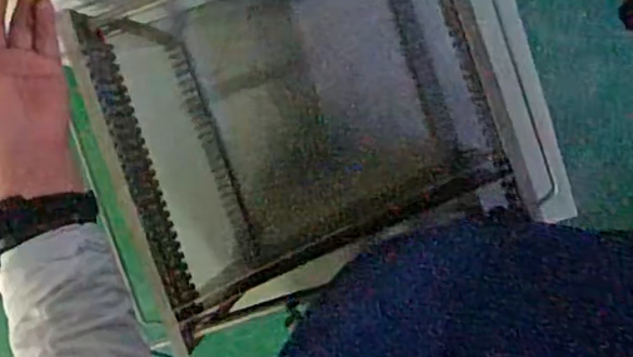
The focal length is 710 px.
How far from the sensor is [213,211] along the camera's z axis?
3.483 feet

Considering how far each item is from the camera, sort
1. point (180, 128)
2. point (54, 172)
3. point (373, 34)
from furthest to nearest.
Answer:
point (180, 128) > point (373, 34) > point (54, 172)

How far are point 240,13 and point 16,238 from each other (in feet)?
1.85

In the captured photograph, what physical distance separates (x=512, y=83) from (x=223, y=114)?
1.461 feet

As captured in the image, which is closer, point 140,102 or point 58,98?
point 58,98

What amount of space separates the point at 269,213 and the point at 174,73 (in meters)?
0.25

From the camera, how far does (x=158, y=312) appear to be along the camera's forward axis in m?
0.82

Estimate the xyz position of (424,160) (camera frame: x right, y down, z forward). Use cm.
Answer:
(14.7, -2.4, 96.7)

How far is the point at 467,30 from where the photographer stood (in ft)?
2.55

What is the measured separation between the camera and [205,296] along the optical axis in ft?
2.92

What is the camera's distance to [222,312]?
874 millimetres

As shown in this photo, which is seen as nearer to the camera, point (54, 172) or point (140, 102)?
point (54, 172)

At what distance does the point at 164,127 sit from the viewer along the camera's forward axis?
1.07 metres

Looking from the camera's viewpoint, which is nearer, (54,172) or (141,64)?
(54,172)

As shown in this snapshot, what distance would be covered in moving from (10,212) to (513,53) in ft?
1.70

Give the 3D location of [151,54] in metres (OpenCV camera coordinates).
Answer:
(-0.242, -0.182, 1.045)

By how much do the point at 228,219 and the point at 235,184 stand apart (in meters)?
0.05

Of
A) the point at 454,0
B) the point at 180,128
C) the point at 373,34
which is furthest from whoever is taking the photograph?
the point at 180,128

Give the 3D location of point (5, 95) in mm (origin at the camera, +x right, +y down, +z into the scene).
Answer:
(-240, -64, 552)

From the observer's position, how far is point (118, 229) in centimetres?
81.8

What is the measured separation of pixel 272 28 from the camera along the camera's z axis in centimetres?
100.3

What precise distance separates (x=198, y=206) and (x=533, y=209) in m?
0.50

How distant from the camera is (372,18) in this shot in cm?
95.7
